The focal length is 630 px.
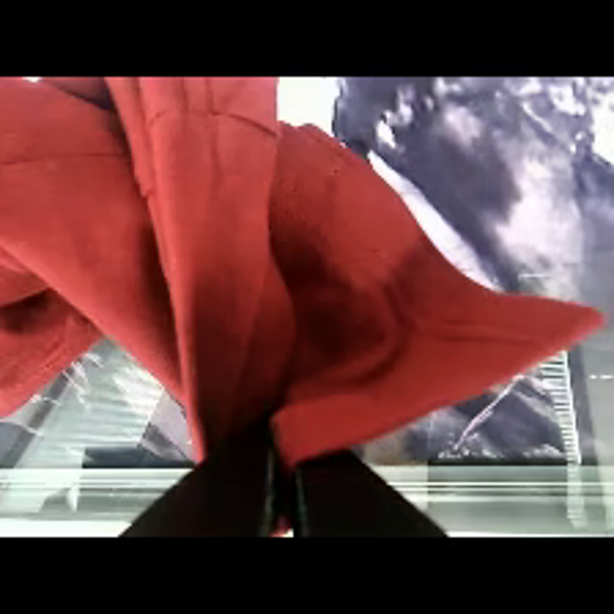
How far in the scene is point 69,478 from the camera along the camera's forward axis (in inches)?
13.89

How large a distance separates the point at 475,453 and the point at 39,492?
0.25 m

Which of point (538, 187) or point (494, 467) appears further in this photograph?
point (494, 467)

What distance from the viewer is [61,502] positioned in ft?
1.22

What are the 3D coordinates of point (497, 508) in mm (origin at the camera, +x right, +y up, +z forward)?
(106, -78, 292)

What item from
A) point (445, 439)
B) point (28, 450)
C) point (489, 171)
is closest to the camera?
point (489, 171)

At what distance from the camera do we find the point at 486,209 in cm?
19.2

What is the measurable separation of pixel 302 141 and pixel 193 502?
0.382 ft

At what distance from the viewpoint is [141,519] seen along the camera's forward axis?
0.10 meters

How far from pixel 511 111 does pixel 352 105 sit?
1.70 inches

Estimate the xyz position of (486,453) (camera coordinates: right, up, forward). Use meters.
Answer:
(0.093, -0.048, 0.268)

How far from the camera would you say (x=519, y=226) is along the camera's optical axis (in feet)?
0.64

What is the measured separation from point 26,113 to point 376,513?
0.16 meters

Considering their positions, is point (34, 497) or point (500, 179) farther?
point (34, 497)

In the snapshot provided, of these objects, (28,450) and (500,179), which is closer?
(500,179)

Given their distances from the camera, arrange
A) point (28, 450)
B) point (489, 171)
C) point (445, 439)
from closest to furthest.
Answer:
point (489, 171) → point (445, 439) → point (28, 450)

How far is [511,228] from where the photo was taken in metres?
0.20

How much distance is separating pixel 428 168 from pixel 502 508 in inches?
6.91

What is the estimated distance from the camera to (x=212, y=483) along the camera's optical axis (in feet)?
0.37

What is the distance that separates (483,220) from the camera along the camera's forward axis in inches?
7.67

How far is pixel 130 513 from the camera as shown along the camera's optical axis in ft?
1.20

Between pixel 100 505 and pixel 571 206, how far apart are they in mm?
292

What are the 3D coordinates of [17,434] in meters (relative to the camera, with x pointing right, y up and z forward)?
(-0.133, -0.050, 0.335)
